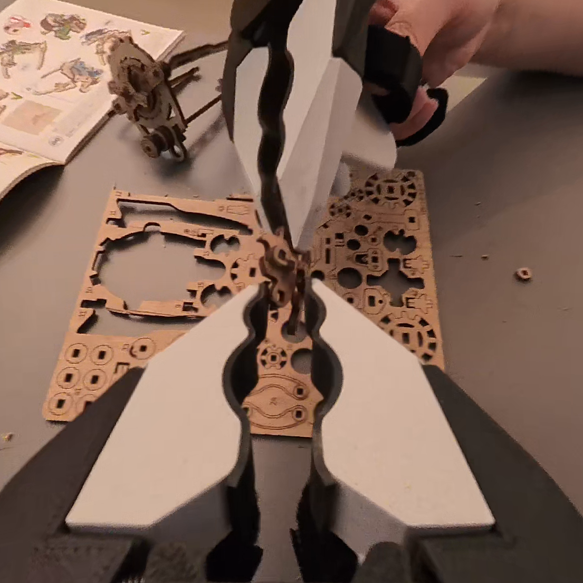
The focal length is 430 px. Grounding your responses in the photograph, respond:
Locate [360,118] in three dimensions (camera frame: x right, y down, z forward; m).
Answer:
(0.028, -0.068, 0.177)

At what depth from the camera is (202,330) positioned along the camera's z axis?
10.7 cm

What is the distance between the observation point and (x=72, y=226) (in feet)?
0.79

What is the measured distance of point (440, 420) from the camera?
8.0cm

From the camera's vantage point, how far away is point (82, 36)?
13.21 inches

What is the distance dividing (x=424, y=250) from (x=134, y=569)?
0.21m

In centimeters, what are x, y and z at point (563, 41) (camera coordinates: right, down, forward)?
(17.6, -16.0, 28.9)

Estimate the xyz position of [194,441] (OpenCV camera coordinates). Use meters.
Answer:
(-0.018, 0.028, 0.076)

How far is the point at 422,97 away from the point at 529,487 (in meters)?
0.19

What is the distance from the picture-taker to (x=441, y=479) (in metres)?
0.07

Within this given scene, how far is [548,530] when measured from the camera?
0.06 m

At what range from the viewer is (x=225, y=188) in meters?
0.26

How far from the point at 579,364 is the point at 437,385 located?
6.35 inches

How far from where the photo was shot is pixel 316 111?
150 millimetres

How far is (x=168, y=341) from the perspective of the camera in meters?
0.20
